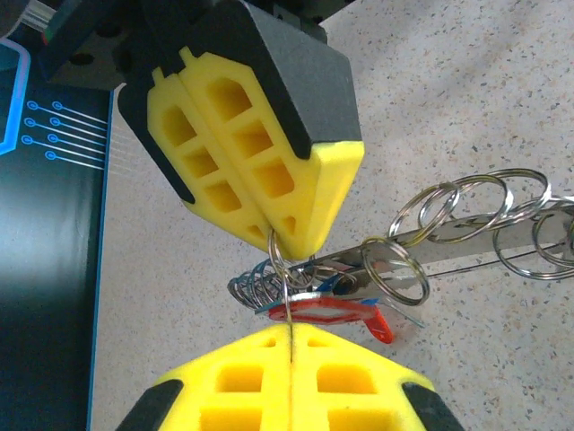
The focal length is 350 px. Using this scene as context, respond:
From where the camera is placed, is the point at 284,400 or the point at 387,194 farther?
the point at 387,194

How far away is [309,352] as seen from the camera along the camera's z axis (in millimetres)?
74

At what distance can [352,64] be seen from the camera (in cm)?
33.2

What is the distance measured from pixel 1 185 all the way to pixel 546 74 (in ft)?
2.400

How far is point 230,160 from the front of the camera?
0.095 m

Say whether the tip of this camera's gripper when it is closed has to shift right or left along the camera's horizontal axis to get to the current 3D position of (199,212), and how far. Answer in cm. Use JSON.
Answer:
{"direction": "left", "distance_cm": 2.9}

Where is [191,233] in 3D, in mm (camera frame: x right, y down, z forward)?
(-123, 24, 451)

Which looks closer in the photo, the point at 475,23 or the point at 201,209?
the point at 201,209

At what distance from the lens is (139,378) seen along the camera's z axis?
0.467 meters

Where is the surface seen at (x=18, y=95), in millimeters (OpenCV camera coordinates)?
(-489, -217, 629)

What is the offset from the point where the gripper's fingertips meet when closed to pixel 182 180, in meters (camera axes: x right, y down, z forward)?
(-0.033, -0.045, 0.012)

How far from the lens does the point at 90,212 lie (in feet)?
2.192

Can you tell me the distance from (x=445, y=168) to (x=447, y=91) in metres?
0.062

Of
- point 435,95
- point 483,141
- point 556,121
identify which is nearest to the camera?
point 556,121

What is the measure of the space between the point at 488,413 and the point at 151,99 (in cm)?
25.2

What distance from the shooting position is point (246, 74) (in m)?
0.081

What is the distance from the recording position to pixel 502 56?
0.245 meters

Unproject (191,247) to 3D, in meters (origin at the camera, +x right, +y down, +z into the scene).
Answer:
(-0.122, 0.041, 0.446)

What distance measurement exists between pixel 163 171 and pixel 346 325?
8.83 inches

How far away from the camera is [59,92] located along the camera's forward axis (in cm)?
68.8

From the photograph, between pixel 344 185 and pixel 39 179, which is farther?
pixel 39 179

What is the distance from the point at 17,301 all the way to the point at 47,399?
0.523ft

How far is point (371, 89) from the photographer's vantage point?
31.2 cm

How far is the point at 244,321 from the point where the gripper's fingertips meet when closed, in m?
0.282

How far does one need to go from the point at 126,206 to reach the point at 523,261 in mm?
567

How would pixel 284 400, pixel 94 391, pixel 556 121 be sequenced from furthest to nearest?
pixel 94 391 > pixel 556 121 > pixel 284 400

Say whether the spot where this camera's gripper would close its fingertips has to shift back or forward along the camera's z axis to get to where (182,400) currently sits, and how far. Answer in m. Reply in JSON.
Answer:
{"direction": "back", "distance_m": 0.034}
